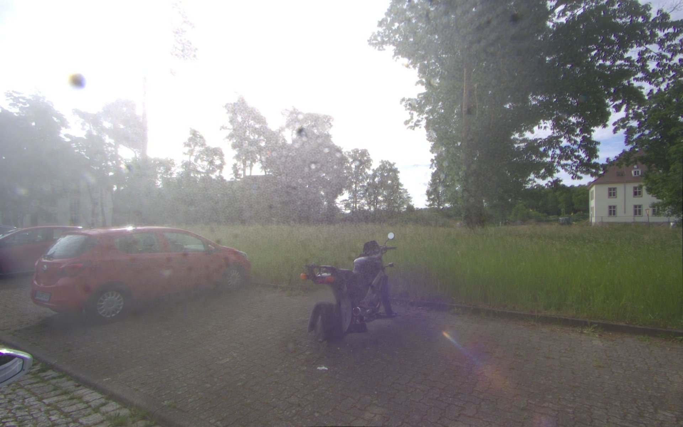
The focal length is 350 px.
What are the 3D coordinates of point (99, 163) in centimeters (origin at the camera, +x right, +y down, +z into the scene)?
(-5063, -1129, 7289)

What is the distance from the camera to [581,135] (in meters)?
23.3

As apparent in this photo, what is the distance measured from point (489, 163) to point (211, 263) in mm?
16912

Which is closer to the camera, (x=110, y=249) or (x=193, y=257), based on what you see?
(x=110, y=249)

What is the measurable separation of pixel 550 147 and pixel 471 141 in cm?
937

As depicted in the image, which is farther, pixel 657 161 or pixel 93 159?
pixel 93 159

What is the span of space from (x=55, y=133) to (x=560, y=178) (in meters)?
59.9

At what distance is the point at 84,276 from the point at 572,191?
2863cm

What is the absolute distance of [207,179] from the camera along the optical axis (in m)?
72.7

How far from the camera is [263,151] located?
57147 millimetres

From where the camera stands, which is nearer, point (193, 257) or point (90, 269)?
point (90, 269)

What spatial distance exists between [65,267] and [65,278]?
6.3 inches

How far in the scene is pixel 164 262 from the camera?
6.34 metres

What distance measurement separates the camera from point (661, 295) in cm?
506

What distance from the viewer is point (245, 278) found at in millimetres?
8055

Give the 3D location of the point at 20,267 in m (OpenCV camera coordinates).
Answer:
(-9.62, 1.37, 10.44)

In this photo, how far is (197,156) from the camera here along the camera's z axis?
3002 inches

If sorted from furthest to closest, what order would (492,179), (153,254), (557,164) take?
(557,164), (492,179), (153,254)

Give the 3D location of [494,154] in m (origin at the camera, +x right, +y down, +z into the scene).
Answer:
(8.08, -3.34, 18.54)

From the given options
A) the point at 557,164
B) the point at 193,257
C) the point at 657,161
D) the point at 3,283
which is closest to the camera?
the point at 193,257

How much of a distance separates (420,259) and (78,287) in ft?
18.9

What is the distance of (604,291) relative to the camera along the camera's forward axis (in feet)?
17.5

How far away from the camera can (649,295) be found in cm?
506
